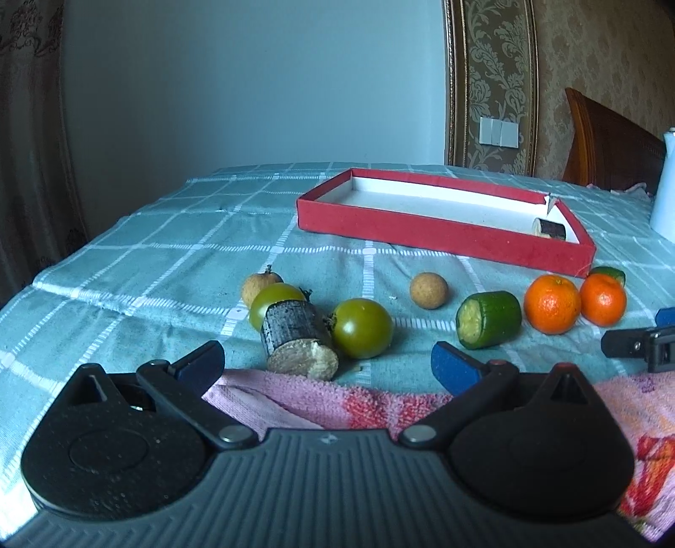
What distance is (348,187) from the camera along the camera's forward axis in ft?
1.522

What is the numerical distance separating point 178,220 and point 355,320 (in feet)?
1.071

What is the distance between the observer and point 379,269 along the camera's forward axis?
0.865 ft

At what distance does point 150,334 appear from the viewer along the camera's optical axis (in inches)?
7.38

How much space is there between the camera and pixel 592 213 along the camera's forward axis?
0.426 m

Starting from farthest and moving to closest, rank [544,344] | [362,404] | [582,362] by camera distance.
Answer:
[544,344] > [582,362] > [362,404]

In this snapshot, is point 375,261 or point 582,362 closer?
point 582,362

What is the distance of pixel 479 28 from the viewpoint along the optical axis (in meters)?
0.697

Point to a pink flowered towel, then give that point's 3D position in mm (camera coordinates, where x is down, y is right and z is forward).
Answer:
(337, 405), at (58, 4, 123)

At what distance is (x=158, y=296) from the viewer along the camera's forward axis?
0.749 feet

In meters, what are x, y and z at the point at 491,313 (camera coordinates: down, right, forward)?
(0.027, 0.094, 0.162)

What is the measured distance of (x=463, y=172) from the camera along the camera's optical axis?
0.653 m

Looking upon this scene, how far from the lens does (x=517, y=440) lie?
5.0cm

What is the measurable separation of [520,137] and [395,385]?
110.0cm

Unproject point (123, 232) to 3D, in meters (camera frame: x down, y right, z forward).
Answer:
(-0.048, -0.286, 0.371)

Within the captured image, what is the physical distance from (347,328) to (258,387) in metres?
0.054

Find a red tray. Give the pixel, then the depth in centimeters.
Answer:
(443,235), 27.7 centimeters

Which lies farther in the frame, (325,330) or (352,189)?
(352,189)

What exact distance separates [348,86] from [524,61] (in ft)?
2.138
